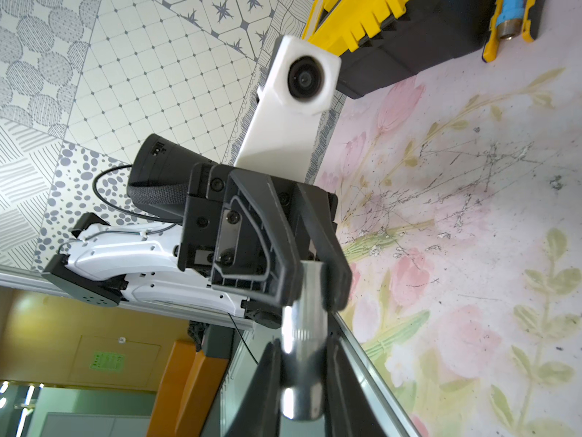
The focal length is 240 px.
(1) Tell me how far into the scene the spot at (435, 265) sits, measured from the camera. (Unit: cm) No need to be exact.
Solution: ~30 centimetres.
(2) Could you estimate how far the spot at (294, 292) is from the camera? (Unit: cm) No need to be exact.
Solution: ~8 centimetres.
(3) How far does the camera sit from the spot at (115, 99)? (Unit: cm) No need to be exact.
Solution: ~57 centimetres.
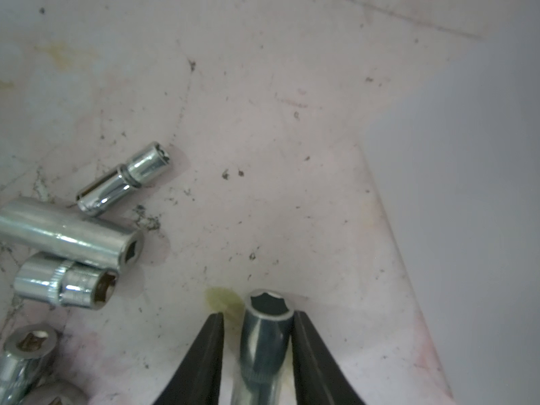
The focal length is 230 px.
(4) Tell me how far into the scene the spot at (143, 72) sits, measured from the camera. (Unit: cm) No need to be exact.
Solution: ~9 centimetres.
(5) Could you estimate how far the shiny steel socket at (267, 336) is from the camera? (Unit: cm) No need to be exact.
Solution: ~9 centimetres.
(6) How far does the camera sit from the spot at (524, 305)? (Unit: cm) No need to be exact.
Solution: ~11 centimetres.
